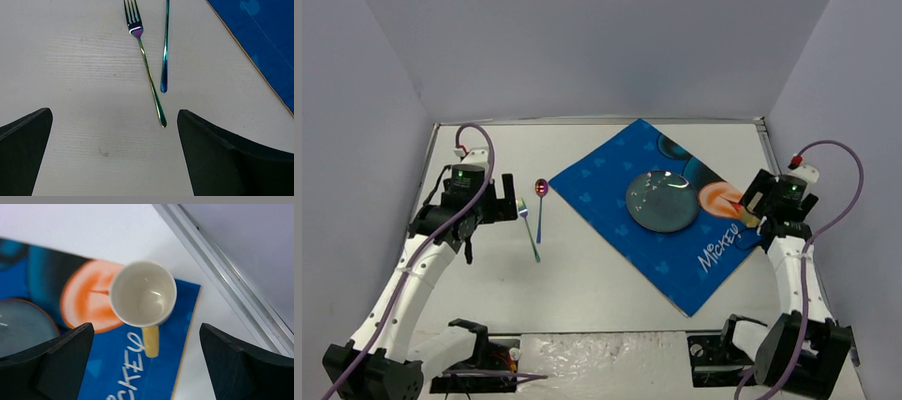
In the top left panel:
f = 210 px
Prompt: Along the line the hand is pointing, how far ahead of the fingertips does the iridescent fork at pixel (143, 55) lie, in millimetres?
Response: 173

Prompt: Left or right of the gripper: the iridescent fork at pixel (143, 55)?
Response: right

